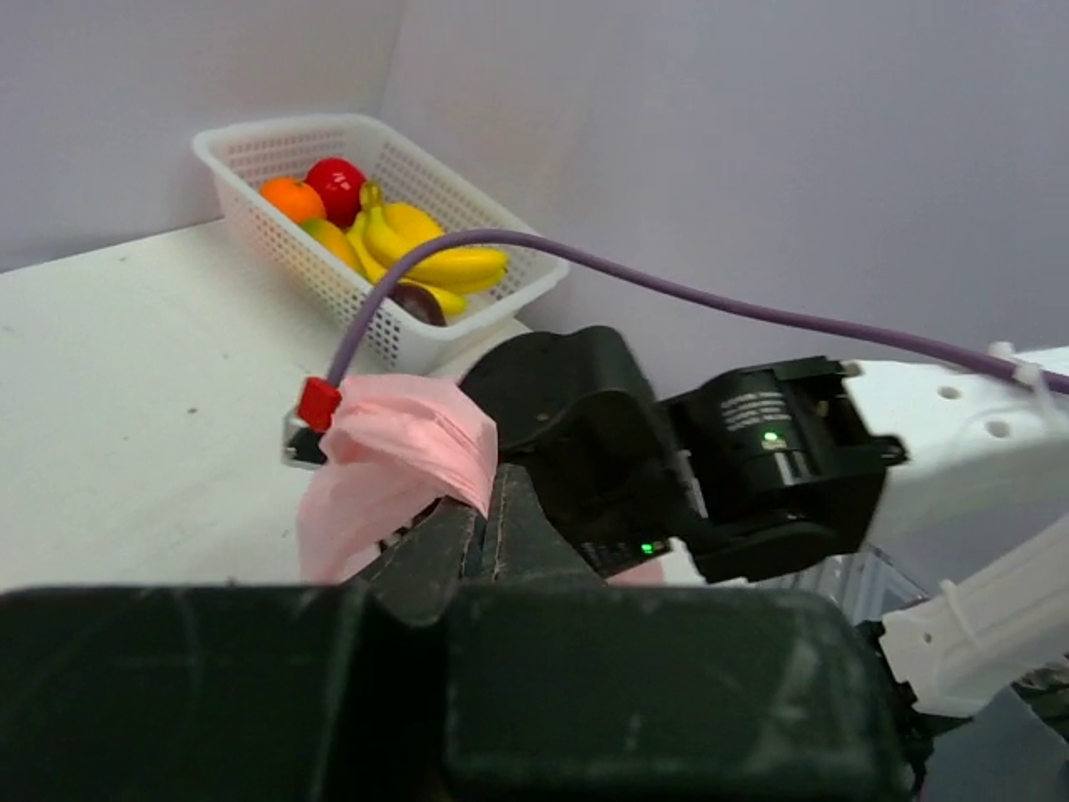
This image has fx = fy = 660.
<question>Check whether the width of the red fruit located at 336,179 is under 1 inch. (yes/no)</question>
<answer>no</answer>
<question>dist the basket located at 246,154 to the red fruit located at 336,179?</question>
<answer>about 3.8 inches</answer>
<question>what is distance of the red fruit located at 336,179 to the camera</question>
<answer>about 28.9 inches</answer>
